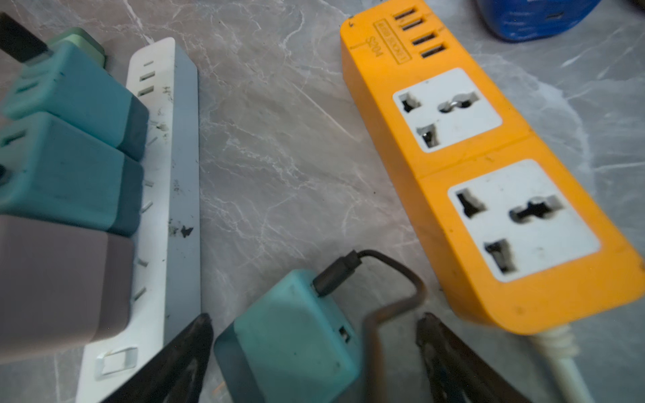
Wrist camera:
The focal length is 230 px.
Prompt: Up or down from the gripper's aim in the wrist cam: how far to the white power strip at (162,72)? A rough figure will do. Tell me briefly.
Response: Moving 4 in up aligns it.

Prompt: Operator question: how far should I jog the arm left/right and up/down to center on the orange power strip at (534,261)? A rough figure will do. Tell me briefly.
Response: About 3 in to the right and 1 in up.

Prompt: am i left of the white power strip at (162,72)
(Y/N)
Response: N

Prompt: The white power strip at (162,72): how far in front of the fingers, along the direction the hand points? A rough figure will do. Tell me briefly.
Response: Around 5 in to go.

